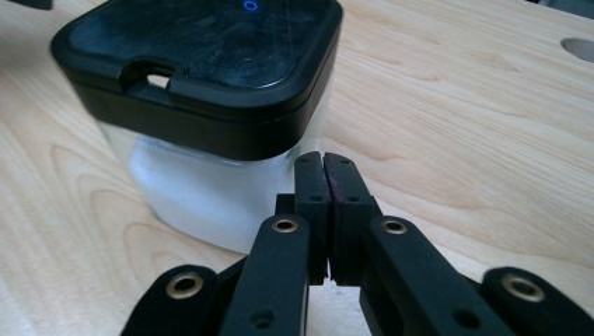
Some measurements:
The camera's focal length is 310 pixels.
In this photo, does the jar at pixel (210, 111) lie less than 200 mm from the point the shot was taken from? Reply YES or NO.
YES
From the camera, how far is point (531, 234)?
151 mm
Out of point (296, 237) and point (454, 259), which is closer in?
point (296, 237)
